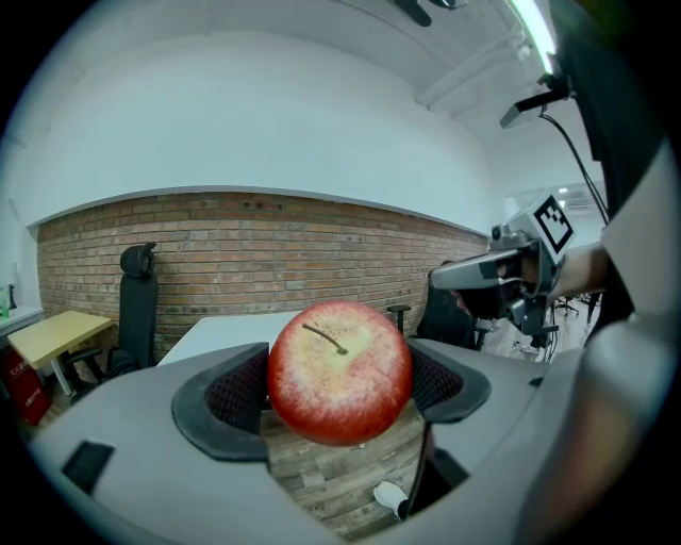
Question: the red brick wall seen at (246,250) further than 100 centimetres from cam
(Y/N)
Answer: N

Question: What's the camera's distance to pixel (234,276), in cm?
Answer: Around 76.5 centimetres.

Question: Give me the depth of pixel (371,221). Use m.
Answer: I'd estimate 1.109 metres.

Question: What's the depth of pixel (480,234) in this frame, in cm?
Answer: 186.9 centimetres or so.

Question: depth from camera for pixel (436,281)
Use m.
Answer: Its depth is about 0.172 metres.

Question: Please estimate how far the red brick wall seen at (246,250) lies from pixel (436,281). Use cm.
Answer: It comes to 87.8 centimetres.

